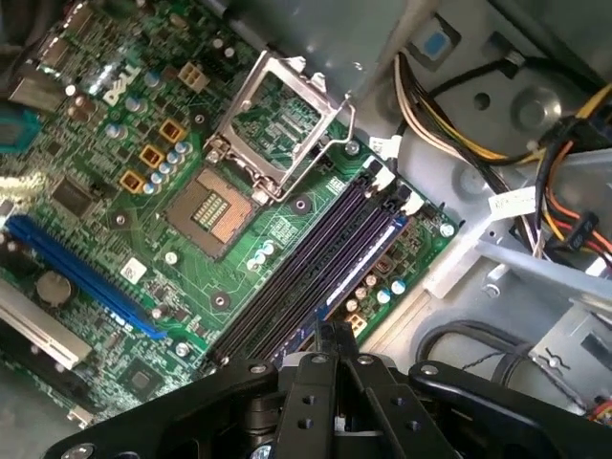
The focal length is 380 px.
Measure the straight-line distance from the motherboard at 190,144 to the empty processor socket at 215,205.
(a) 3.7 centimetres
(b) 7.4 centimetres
a

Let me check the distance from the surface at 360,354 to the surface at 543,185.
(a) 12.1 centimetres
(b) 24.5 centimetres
a

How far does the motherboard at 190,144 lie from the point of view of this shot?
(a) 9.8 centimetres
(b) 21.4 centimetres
b

